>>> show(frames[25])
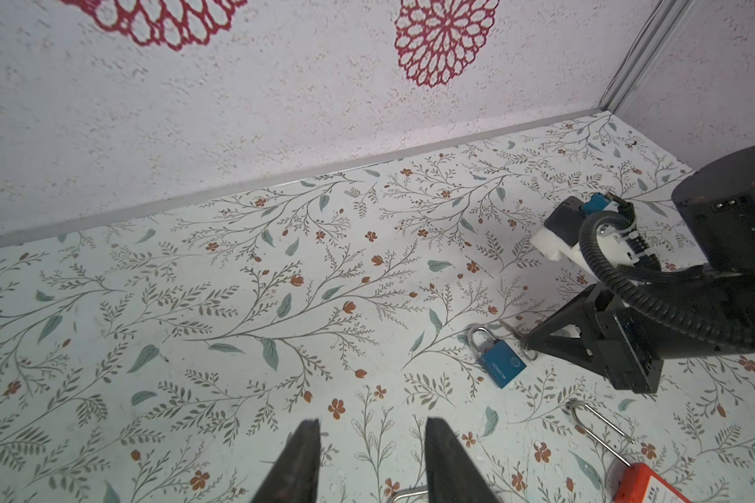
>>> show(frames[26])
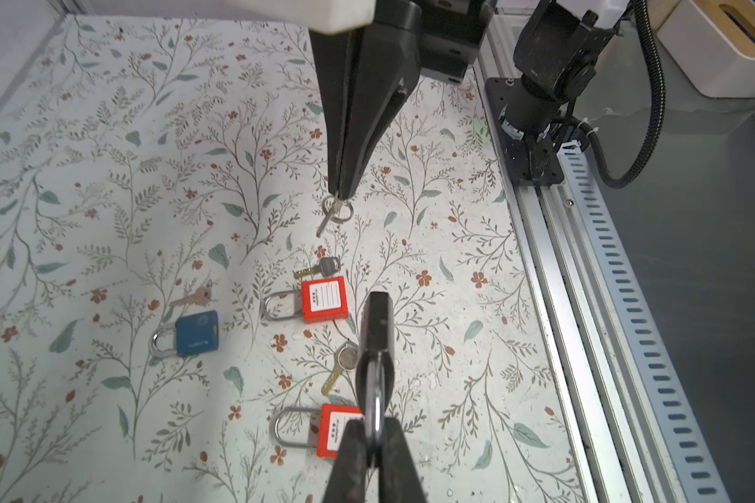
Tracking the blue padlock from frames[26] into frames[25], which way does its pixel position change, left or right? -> Right
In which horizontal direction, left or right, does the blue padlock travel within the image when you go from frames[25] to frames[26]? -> Left
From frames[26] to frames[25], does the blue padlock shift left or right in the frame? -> Right
